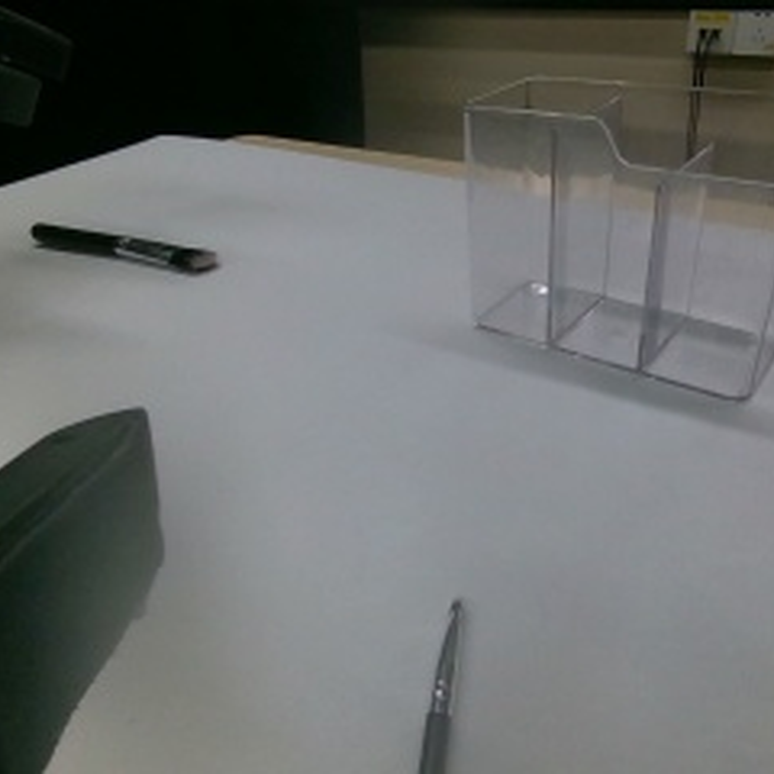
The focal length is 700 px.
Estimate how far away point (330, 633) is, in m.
0.194
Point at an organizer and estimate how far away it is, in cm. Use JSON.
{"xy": [646, 185], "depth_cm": 24.5}
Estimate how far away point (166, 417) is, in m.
0.284
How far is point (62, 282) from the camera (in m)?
0.403
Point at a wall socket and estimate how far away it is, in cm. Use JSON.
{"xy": [756, 37], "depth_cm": 127.5}
